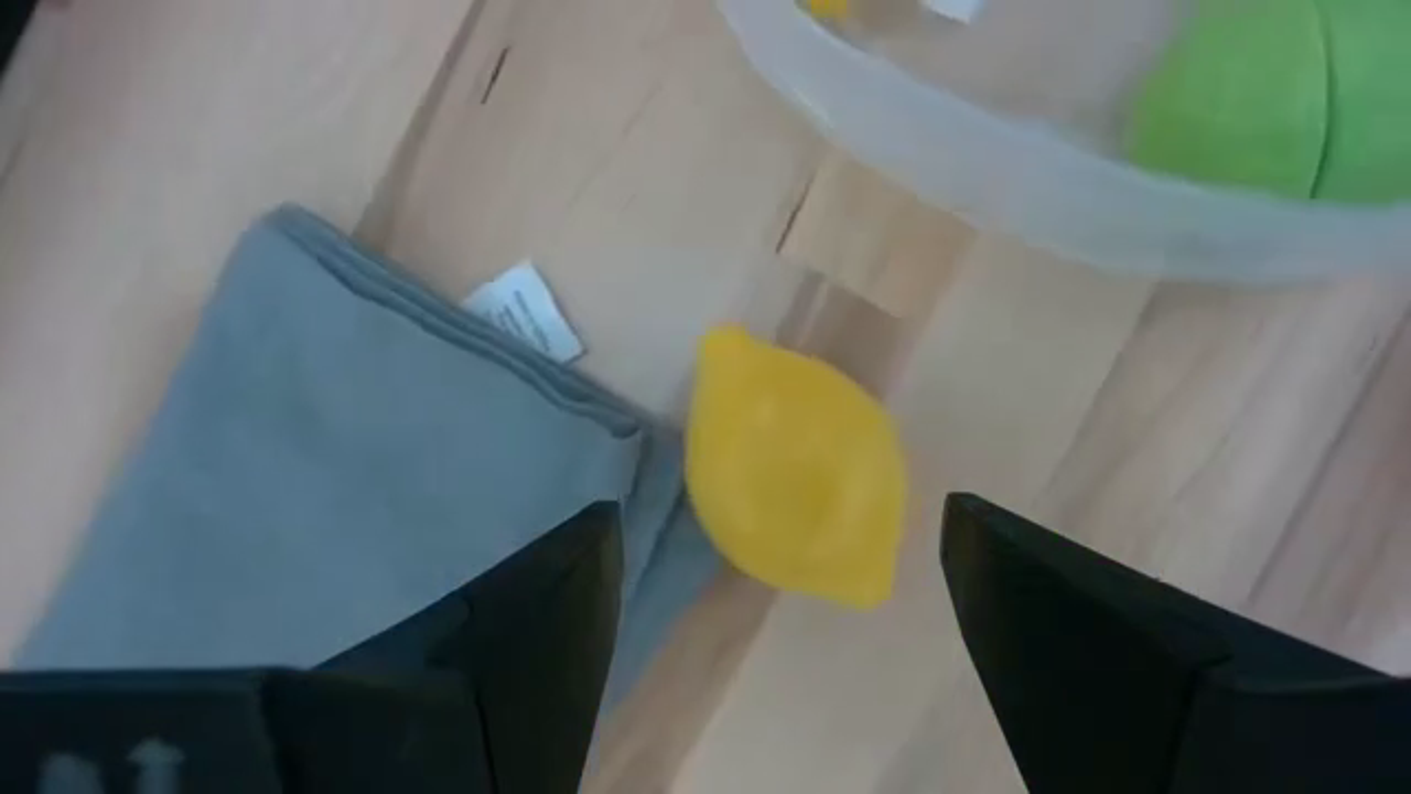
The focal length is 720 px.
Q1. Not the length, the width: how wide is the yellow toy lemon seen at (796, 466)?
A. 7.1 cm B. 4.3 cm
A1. B

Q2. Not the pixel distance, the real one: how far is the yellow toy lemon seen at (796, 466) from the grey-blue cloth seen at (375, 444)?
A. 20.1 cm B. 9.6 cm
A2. B

